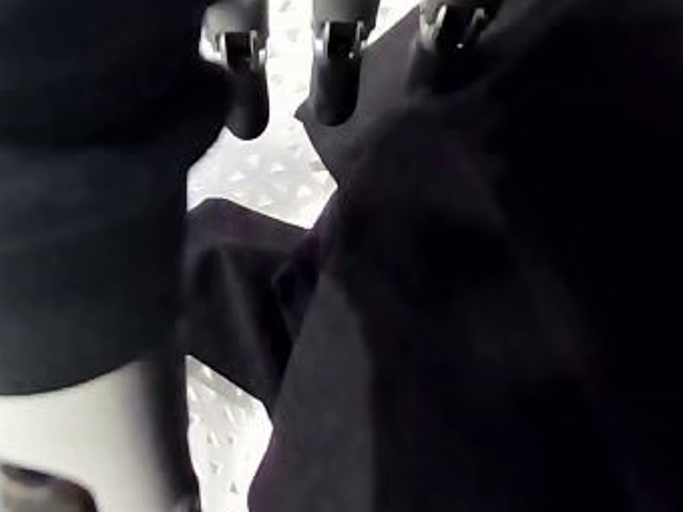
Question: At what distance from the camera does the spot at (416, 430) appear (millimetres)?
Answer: roughly 122 millimetres

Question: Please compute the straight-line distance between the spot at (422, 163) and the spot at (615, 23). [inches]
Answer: roughly 1.9 inches

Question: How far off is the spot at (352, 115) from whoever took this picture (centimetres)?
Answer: roughly 15.8 centimetres

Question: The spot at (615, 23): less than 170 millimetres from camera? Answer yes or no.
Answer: yes

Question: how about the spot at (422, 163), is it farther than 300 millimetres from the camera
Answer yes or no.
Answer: no

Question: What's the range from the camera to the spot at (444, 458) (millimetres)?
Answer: roughly 118 millimetres

